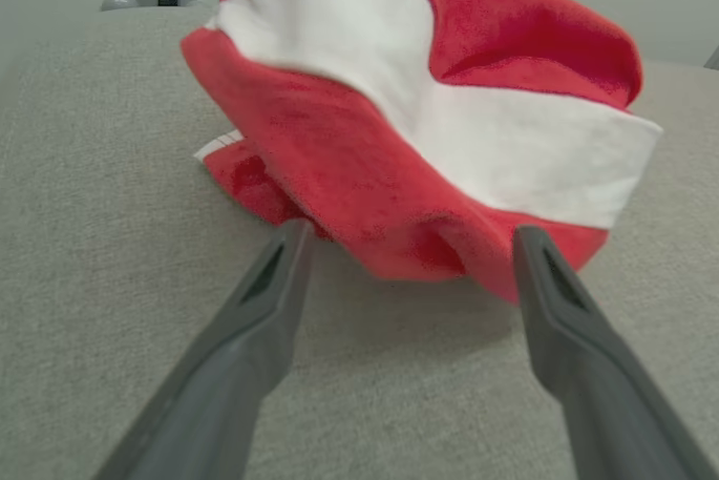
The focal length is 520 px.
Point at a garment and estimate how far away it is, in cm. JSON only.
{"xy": [423, 85], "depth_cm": 12.9}
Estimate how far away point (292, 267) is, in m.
0.093
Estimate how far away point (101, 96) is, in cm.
24.8
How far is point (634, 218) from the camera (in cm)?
25.7
